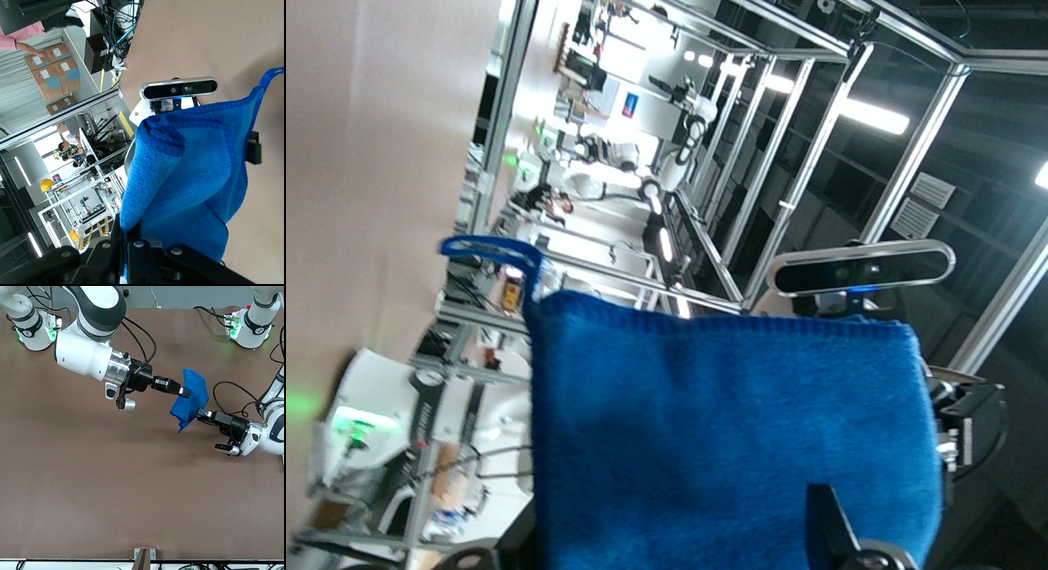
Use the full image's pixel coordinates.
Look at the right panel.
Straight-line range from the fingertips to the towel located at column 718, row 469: 29 millimeters.
